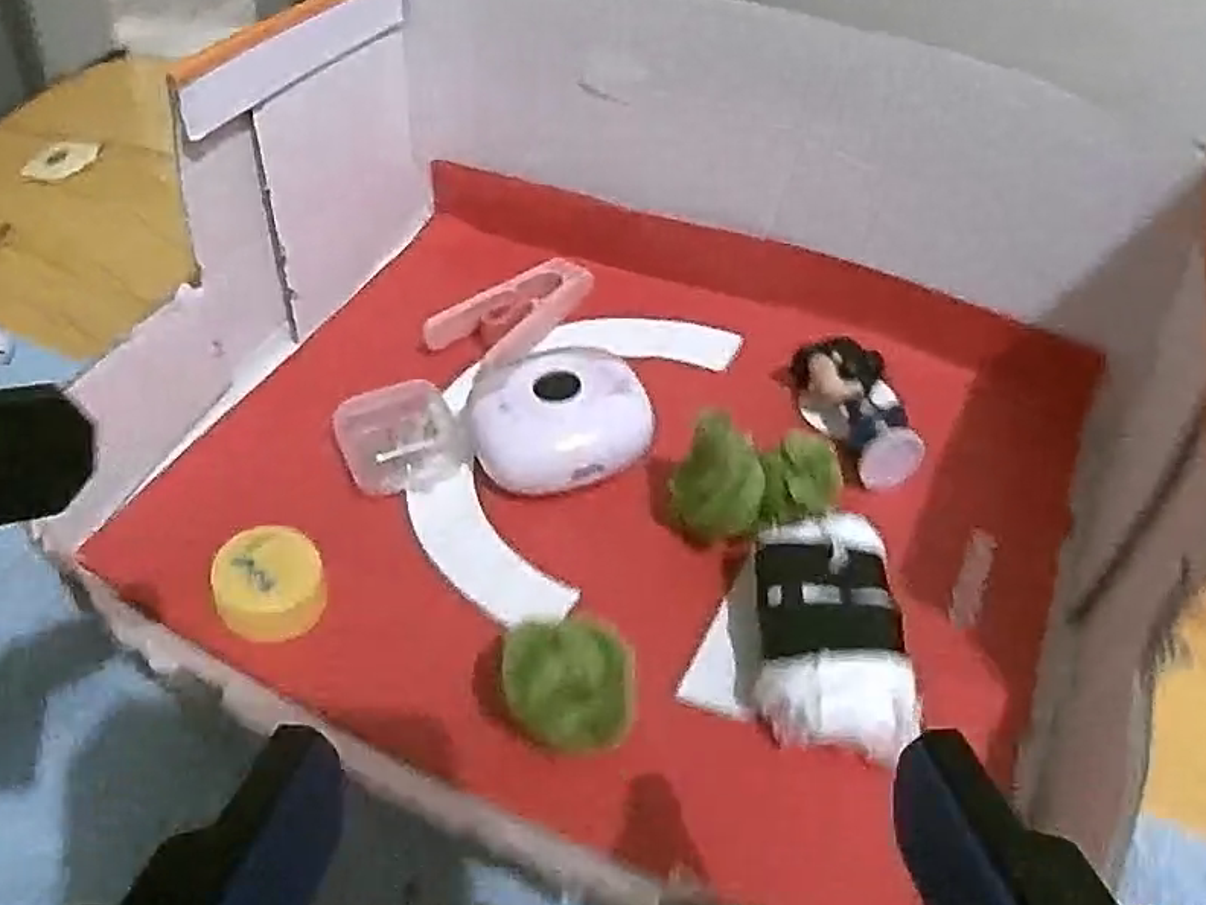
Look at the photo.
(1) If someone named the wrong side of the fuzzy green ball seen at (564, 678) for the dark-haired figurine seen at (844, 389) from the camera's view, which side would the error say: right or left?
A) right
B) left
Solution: B)
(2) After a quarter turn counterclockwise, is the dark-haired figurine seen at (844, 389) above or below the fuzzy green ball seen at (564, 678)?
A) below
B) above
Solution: B)
